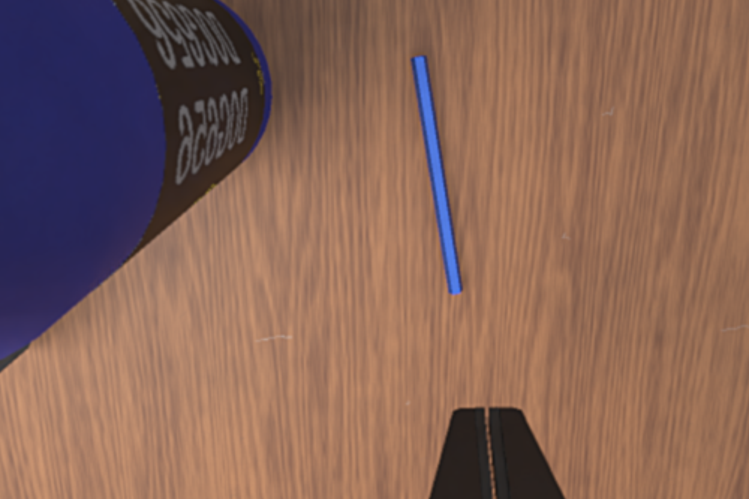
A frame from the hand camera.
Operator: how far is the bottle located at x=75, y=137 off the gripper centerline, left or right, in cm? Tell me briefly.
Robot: Close to 5.4 cm to the left.
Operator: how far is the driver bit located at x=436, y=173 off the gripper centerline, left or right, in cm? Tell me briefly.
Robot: Close to 1.0 cm to the left.
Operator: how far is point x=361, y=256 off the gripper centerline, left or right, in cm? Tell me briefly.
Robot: Close to 3.5 cm to the left.
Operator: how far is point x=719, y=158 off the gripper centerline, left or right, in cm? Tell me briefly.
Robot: Close to 8.7 cm to the right.
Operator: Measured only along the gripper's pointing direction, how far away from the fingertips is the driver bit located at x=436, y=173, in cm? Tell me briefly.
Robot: That'd be 9.3 cm.
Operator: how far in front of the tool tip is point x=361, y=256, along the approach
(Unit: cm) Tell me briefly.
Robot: 8.7 cm along the approach axis.
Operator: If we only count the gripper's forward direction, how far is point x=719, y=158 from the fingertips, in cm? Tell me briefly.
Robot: That'd be 10.6 cm.
